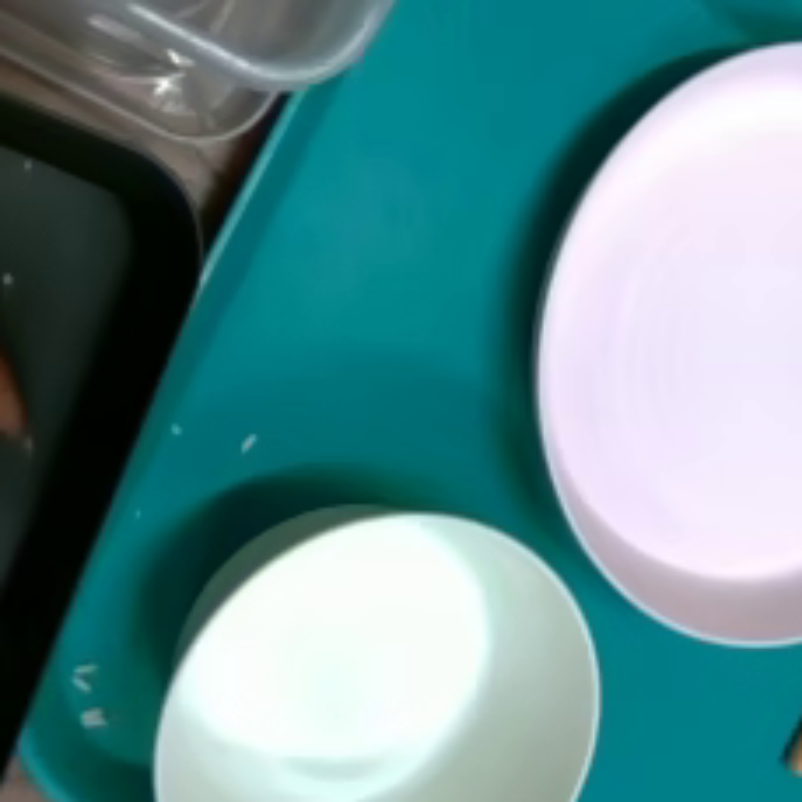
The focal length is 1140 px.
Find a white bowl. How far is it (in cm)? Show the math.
Pixel: (789, 302)
Edge pixels: (784, 47), (784, 642)
Apparent size = 642 - 47 = 595 px
Actual size ≈ 18.7 cm
Depth = focal length · actual size / apparent size = 1140 · 18.7 / 595 = 35.8 cm
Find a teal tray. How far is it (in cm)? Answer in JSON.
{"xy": [344, 390], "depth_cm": 32.4}
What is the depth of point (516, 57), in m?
0.326
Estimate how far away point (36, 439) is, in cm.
29.6
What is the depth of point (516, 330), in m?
0.339
